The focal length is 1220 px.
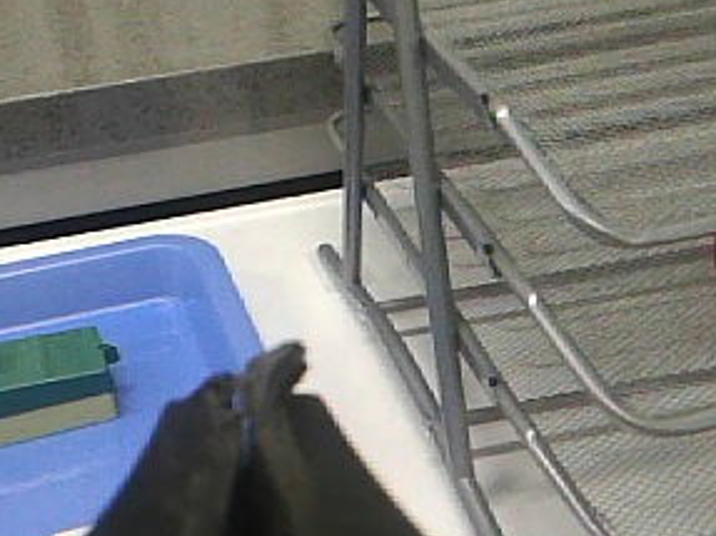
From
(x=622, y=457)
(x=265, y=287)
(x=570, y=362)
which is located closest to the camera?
(x=570, y=362)

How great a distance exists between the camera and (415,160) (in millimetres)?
472

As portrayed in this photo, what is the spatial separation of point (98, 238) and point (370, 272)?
18.5cm

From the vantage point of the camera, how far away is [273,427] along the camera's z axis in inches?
4.33

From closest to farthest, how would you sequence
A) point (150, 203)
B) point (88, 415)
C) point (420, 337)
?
point (88, 415), point (420, 337), point (150, 203)

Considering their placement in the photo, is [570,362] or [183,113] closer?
[570,362]

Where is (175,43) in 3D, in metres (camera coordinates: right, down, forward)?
(-0.115, -0.142, 0.762)

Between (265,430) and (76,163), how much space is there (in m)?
0.646

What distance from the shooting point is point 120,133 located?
0.725 m

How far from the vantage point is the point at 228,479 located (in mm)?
103

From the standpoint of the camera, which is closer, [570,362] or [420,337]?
[570,362]

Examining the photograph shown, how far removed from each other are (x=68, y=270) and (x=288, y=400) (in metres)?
0.556

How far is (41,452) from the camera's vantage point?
1.831 ft

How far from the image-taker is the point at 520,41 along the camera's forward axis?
54.5cm

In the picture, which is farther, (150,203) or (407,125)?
(150,203)

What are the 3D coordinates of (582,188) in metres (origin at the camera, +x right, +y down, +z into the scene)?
(0.076, -0.027, 0.425)

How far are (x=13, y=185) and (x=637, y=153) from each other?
0.415 meters

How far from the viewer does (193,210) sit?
77.1 centimetres

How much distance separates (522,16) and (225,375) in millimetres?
475

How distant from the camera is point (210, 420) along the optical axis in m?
0.112

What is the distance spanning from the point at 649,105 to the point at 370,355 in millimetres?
205

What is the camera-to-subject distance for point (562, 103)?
1.617ft

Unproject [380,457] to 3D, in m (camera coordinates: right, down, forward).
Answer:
(0.009, 0.084, 0.554)
